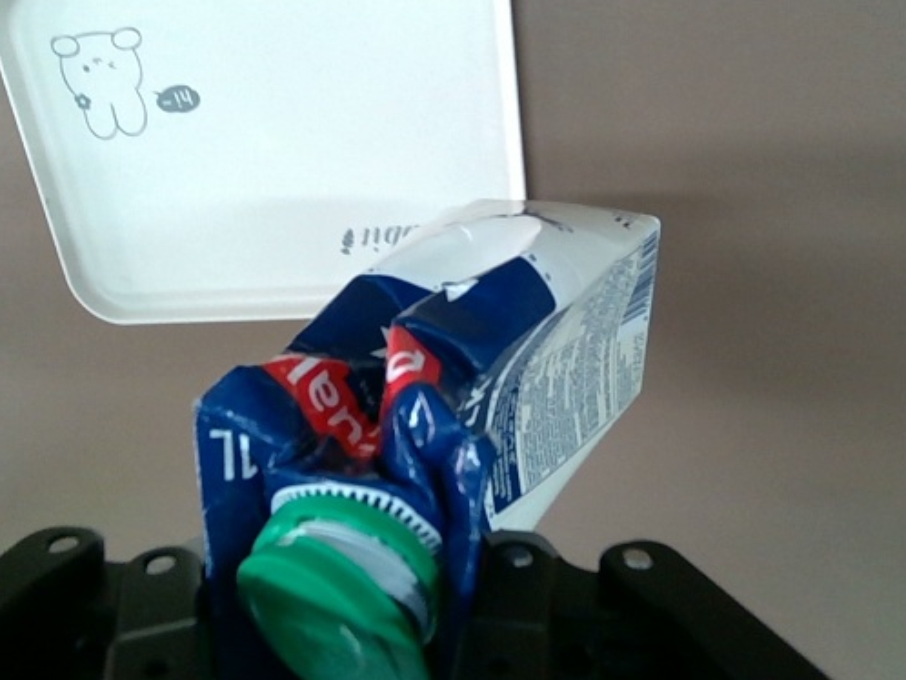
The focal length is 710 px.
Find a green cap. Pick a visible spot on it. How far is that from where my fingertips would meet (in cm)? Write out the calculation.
Where the fingertips would meet: at (403, 504), depth: about 16.4 cm
Green cap: at (339, 582), depth: about 9.6 cm
Ahead = object depth - fingertip depth = 9.6 - 16.4 = -6.8 cm
Right of the fingertips: about -0.4 cm
Down from the fingertips: about -1.4 cm
Total distance = sqrt(ahead^2 + right^2 + down^2) = sqrt((-6.8)^2 + (-0.4)^2 + (-1.4)^2) = 7.0 cm
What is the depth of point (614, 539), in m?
0.477
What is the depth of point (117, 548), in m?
0.557
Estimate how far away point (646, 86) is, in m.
0.376
